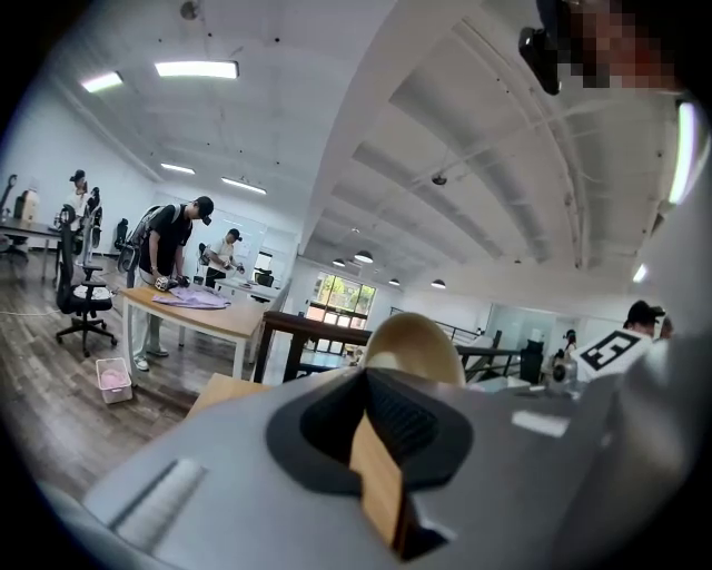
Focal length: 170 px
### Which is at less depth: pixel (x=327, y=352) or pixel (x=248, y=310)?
pixel (x=248, y=310)

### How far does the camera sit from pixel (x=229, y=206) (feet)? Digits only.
14.3

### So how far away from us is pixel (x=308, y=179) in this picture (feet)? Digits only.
14.2

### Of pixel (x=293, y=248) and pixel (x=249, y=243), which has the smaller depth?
pixel (x=249, y=243)

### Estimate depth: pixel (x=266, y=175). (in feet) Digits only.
13.9

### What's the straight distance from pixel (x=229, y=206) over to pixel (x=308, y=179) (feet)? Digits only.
9.1

